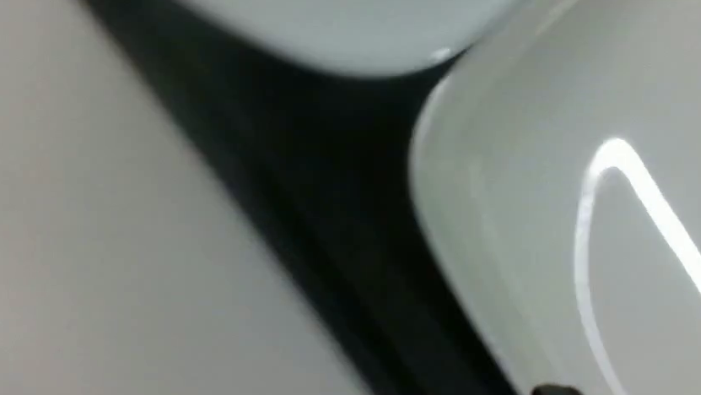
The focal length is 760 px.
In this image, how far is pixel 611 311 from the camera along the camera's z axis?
220 millimetres

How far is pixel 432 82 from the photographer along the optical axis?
21.4 cm

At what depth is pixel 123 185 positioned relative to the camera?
0.215 metres

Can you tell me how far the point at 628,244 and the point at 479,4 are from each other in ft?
0.276

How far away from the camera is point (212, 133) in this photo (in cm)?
21.4

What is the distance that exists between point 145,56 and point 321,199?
0.195 ft

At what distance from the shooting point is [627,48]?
0.706 ft

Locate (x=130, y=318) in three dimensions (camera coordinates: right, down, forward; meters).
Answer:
(-0.061, 0.034, 0.218)

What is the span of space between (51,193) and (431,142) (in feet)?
0.342

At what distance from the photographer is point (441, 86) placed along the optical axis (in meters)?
0.214

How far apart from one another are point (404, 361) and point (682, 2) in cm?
13.0

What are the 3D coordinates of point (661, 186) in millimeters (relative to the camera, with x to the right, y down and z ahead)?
(90, -3, 217)

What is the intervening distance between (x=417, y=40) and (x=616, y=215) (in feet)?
0.257

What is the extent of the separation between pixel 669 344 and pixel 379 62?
121 mm

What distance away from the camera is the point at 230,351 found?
0.721 ft

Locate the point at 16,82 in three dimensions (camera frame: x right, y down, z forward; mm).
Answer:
(-87, -30, 213)

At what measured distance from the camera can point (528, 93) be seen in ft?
0.709

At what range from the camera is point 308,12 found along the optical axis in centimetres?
20.7
